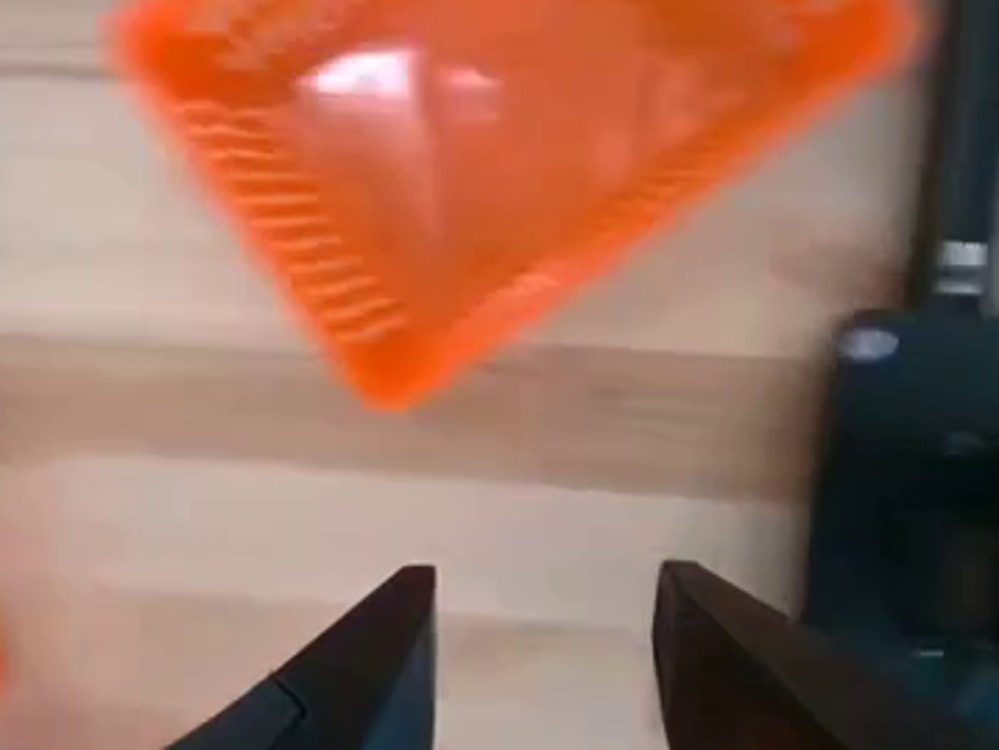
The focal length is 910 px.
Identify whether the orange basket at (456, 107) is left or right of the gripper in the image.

left

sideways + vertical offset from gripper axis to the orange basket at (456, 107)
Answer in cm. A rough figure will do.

1 cm left, 6 cm up

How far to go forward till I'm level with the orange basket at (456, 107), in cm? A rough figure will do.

~18 cm

